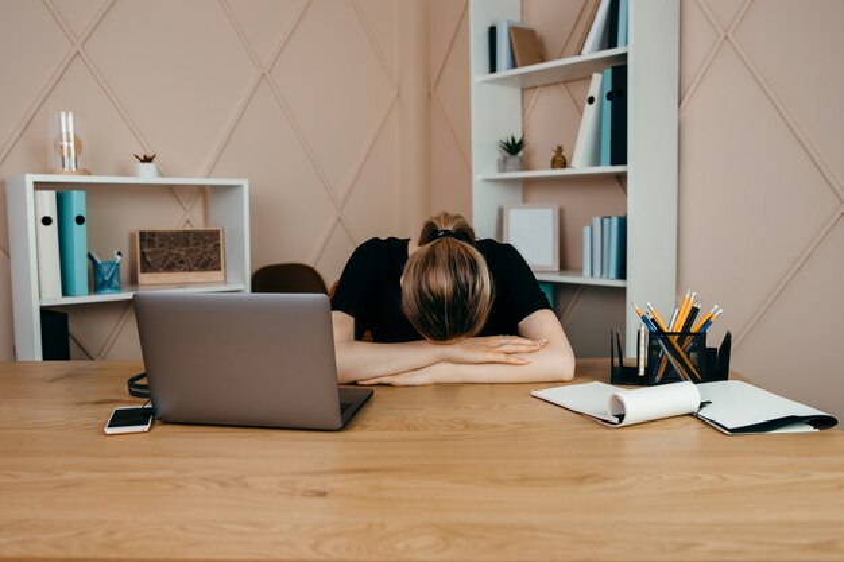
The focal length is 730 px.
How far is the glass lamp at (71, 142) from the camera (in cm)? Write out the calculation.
Endpoints: (64, 110), (69, 174)
True size ~ 22.8 cm
Apparent size = sqrt((69 - 64)**2 + (174 - 110)**2) = 64 px
Depth = focal length * true size / apparent size = 730 * 22.8 / 64 = 260.1 cm
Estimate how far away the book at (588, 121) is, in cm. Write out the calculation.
Endpoints: (601, 73), (583, 168)
True size ~ 36.0 cm
Apparent size = sqrt((601 - 583)**2 + (168 - 73)**2) = 97 px
Depth = focal length * true size / apparent size = 730 * 36.0 / 97 = 270.9 cm
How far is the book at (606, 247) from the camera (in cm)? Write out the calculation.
Endpoints: (606, 216), (605, 278)
True size ~ 22.8 cm
Apparent size = sqrt((606 - 605)**2 + (278 - 216)**2) = 62 px
Depth = focal length * true size / apparent size = 730 * 22.8 / 62 = 268.5 cm
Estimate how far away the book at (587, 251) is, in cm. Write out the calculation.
Endpoints: (587, 225), (586, 277)
True size ~ 19.7 cm
Apparent size = sqrt((587 - 586)**2 + (277 - 225)**2) = 52 px
Depth = focal length * true size / apparent size = 730 * 19.7 / 52 = 276.6 cm
